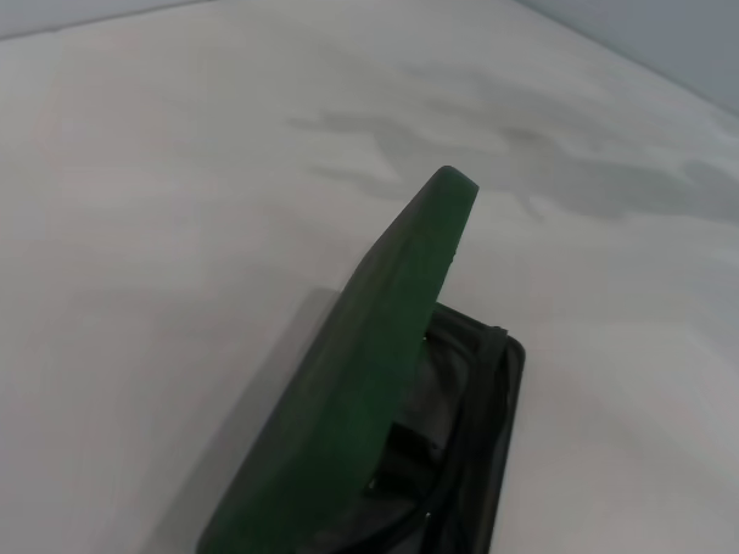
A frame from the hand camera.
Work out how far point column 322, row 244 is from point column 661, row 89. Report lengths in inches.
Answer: about 19.8 in
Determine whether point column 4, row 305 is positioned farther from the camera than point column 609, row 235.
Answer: nope
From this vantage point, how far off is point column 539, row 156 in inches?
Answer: about 20.1 in
